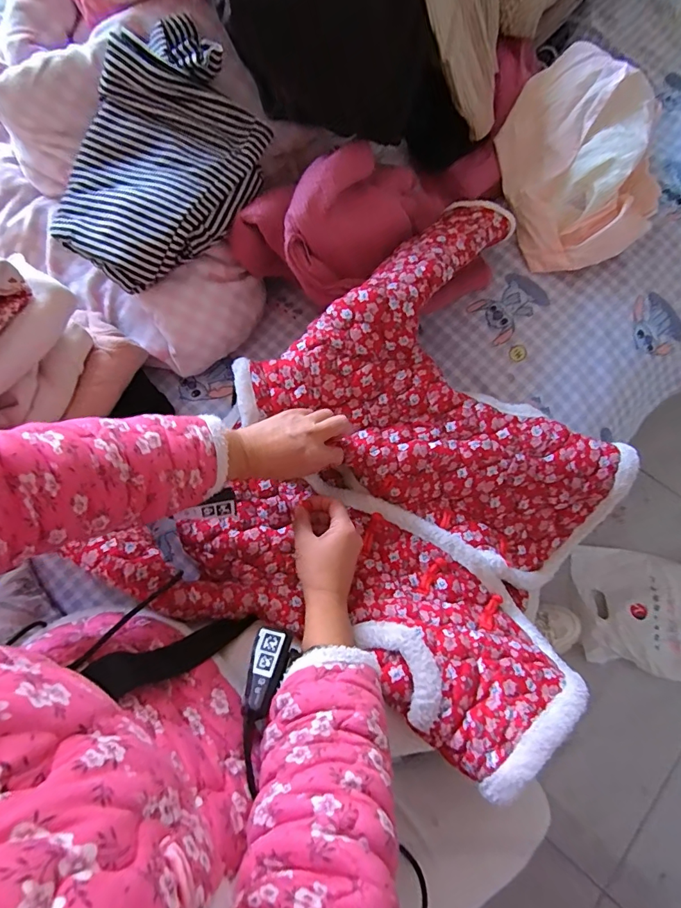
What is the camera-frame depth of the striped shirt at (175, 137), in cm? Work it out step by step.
Edges: (207, 38), (128, 293)
Actual size parallel to the image plane ≈ 33.8 cm
Size in the image = √((207 − 128)² + (293 − 38)²) = 267 px
Focal length ≈ 450 px
Distance = focal length × actual size ÷ size in the image = 450 × 33.8 ÷ 267 = 57.0 cm
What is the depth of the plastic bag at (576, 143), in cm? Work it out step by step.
Edges: (576, 41), (576, 270)
Actual size parallel to the image plane ≈ 34.5 cm
Size in the image = 270 − 41 = 229 px
Distance = focal length × actual size ÷ size in the image = 450 × 34.5 ÷ 229 = 67.8 cm
